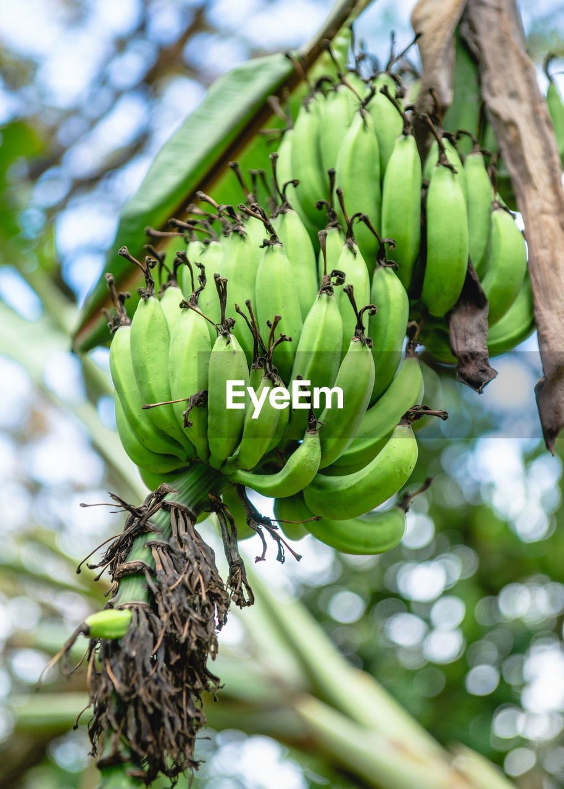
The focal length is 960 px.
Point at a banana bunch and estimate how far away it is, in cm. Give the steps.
Position in the image: (270, 366)
Edge pixels: (121, 249), (403, 483)
Apparent span = sqrt((403 - 121)^2 + (483 - 249)^2) = 366 px
Real span ≈ 28.7 cm
Depth = focal length * real span / apparent span = 960 * 28.7 / 366 = 75.3 cm
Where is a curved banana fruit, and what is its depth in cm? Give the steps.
Position in the image: (352, 399)
Edge pixels: (327, 465), (360, 315)
Apparent span = sqrt((360 - 327)^2 + (465 - 315)^2) = 154 px
Real span ≈ 11.7 cm
Depth = focal length * real span / apparent span = 960 * 11.7 / 154 = 72.9 cm
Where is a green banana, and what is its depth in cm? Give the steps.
Position in the image: (318, 346)
Edge pixels: (298, 437), (326, 232)
Apparent span = sqrt((326 - 298)^2 + (437 - 232)^2) = 207 px
Real span ≈ 15.9 cm
Depth = focal length * real span / apparent span = 960 * 15.9 / 207 = 73.7 cm
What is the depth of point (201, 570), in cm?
68.6
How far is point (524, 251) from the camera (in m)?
0.878
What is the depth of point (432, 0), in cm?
97.9
